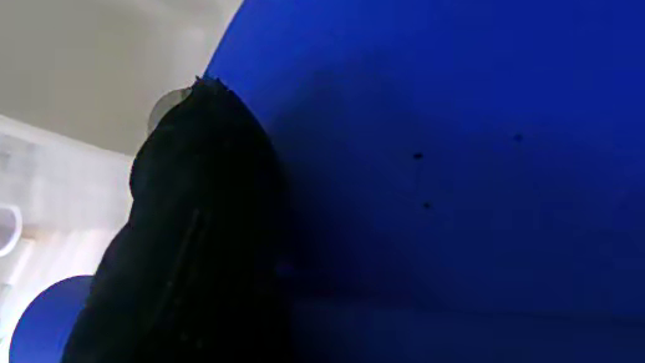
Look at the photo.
**How far is the surface at (486,102) to the surface at (524,258)? Report lengths in cm.**
~2.6 centimetres

**What depth would a depth sensor at the camera report for the surface at (336,24)? Report lengths in cm.**
~12.9 centimetres

**What's the range from the camera to the surface at (524,258)? Report lengths in cm.**
~8.1 centimetres

